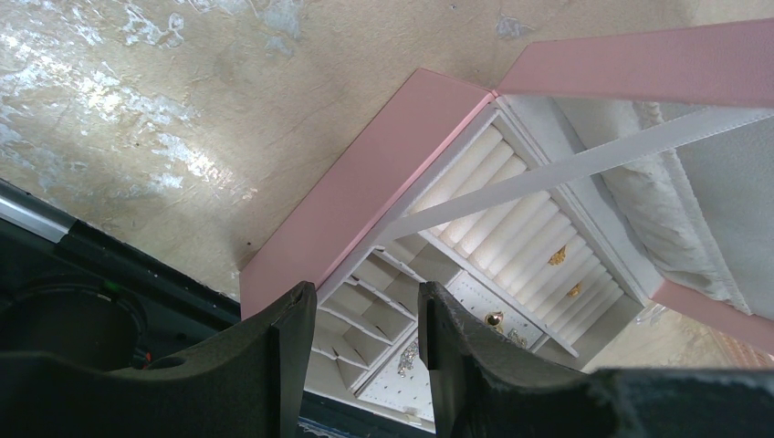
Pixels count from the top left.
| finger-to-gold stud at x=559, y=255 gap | 152 mm |
